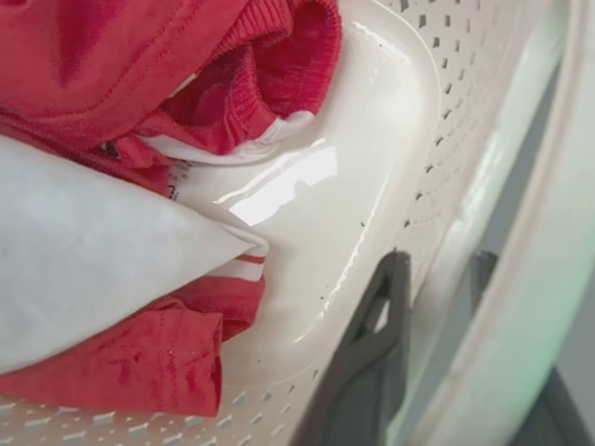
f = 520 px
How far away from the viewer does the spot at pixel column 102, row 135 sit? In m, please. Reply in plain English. The depth is 0.24 metres.
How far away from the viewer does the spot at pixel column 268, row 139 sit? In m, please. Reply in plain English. The depth is 0.26 metres.
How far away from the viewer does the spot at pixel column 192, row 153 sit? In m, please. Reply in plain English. The depth is 0.26 metres.
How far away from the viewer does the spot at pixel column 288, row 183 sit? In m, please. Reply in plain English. The depth is 0.27 metres.
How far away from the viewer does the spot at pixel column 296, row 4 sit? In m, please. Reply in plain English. The depth is 0.25 metres.
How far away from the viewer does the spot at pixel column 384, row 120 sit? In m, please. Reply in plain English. The depth is 0.26 metres.
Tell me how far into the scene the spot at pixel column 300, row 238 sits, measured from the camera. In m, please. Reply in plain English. Its depth is about 0.26 metres.
